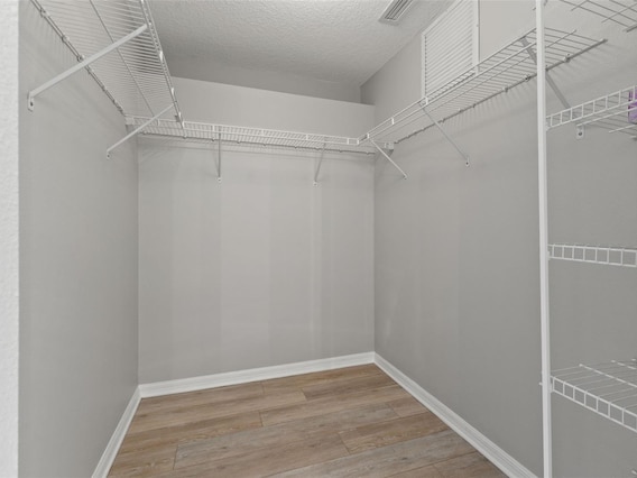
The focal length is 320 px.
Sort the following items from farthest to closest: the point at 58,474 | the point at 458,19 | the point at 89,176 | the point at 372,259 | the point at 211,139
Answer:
the point at 372,259 > the point at 211,139 > the point at 458,19 > the point at 89,176 > the point at 58,474

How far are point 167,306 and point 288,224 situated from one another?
3.52 feet

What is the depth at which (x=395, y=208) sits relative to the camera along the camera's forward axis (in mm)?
2505

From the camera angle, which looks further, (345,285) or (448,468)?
(345,285)

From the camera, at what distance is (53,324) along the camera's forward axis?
1.10m

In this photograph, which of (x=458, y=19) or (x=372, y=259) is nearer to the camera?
(x=458, y=19)

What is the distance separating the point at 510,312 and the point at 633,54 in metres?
1.10

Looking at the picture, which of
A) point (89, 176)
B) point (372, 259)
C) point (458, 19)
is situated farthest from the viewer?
point (372, 259)

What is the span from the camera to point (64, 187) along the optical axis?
46.7 inches

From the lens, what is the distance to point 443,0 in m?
1.86

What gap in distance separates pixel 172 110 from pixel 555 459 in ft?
9.48

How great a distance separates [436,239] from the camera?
204 centimetres

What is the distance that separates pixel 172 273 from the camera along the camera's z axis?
2309 millimetres

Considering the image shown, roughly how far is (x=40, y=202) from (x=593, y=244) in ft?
6.39

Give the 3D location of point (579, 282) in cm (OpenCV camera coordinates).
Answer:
(103, 17, 125)

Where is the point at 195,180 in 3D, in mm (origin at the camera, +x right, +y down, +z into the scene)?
(-905, -435, 2363)

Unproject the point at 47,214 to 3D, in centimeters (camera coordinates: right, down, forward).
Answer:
(-90, -8, 107)

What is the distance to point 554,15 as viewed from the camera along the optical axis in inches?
51.7

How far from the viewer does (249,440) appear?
5.90 ft

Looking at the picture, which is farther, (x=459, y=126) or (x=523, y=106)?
(x=459, y=126)

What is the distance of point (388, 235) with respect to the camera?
260 cm

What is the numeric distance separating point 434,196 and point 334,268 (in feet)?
3.42

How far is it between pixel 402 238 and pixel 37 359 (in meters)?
2.10
